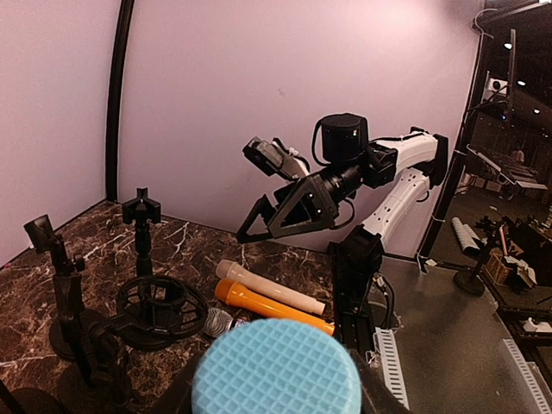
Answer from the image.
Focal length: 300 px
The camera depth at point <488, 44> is 0.54 m.
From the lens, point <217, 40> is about 0.70 m away.
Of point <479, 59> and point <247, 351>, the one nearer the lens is point <247, 351>.
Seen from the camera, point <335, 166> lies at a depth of 0.43 m.
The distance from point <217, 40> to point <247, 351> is 0.80 m.
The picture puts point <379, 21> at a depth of 0.61 m.
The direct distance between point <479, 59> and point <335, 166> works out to 0.59 m.
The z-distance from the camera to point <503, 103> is 0.58 m.
